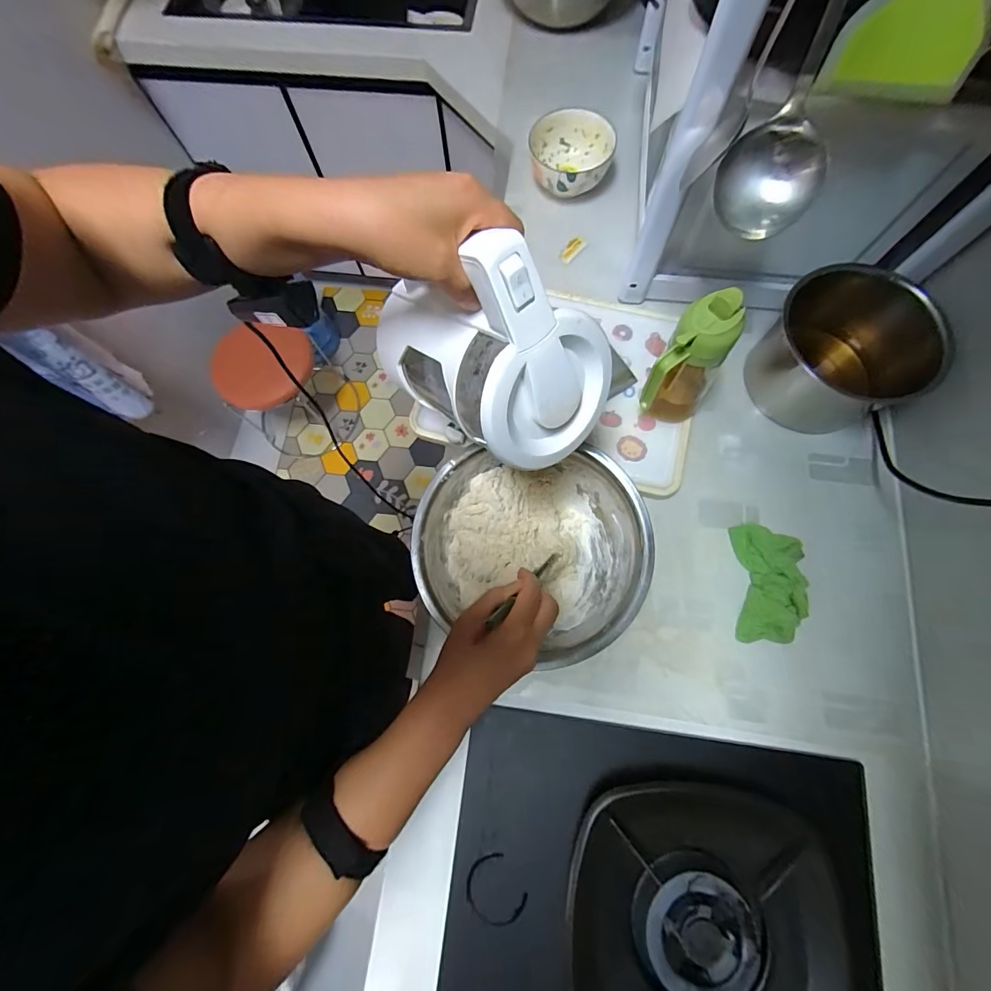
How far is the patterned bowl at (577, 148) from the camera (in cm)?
69.8
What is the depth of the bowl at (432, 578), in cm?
51.6
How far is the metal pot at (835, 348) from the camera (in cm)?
56.7
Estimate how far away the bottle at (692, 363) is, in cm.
51.4
